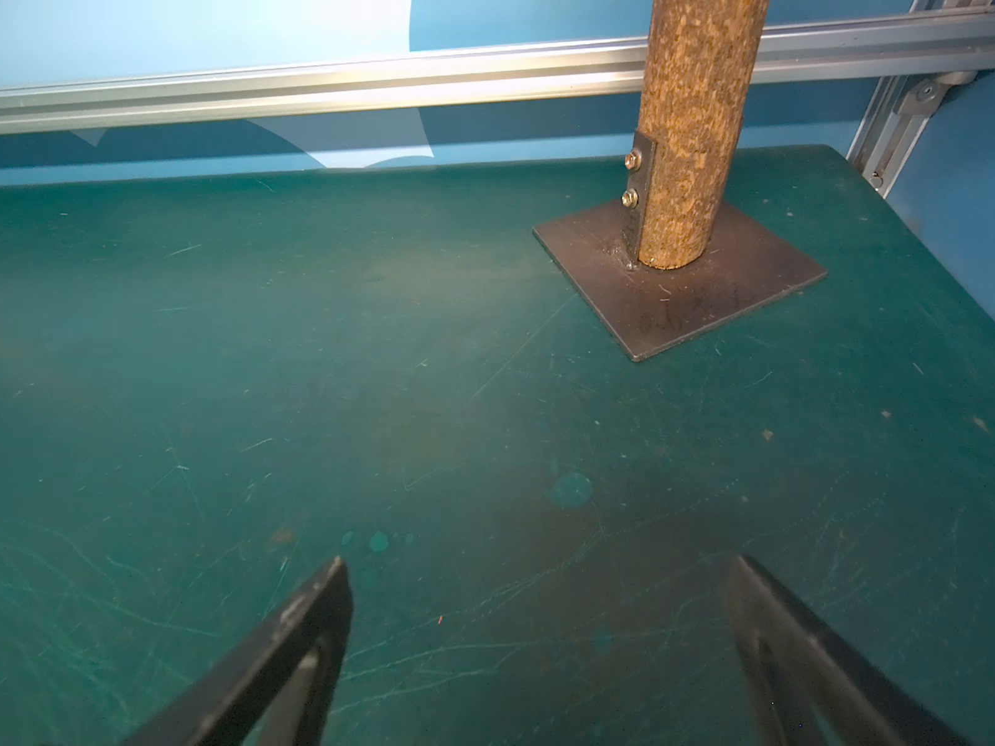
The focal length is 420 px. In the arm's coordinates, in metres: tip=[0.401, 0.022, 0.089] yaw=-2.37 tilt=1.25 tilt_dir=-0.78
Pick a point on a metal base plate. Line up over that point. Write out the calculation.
Metal base plate: pixel (709, 303)
Spot straight below the gripper: (547, 667)
Gap right in the image ≈ 0.106 m
Gap up in the image ≈ 0.175 m
Image right, in the arm's axes = (cos(yaw), sin(yaw)) = (cos(-2.37), sin(-2.37)) = (-0.717, -0.697)
Image up, in the arm's axes = (-sin(yaw), cos(yaw)) = (0.697, -0.717)
Move = gap right × image right + gap up × image up = 0.106 × (-0.717, -0.697) + 0.175 × (0.697, -0.717) = (0.046, -0.199) m
New position = tip + move = (0.401, 0.022) + (0.046, -0.199) = (0.447, -0.177) m
Distance to move = √(0.046² + (-0.199)²) = 0.204 m
Lined up before the move (within 0.02 m)? 0.204 ≥ 0.02, so no
